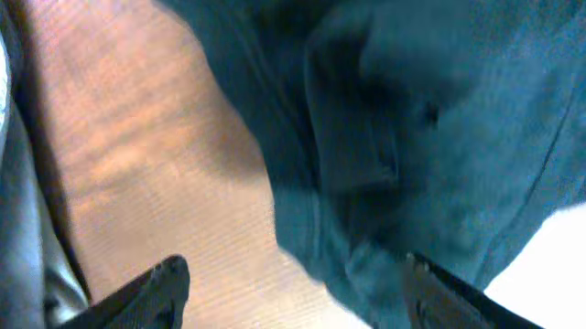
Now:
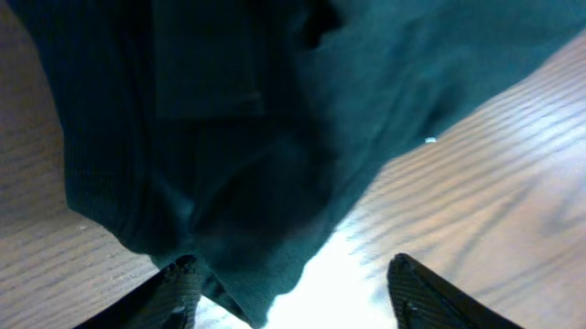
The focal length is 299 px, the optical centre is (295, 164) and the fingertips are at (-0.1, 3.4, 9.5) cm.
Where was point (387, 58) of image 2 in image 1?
[526, 111]
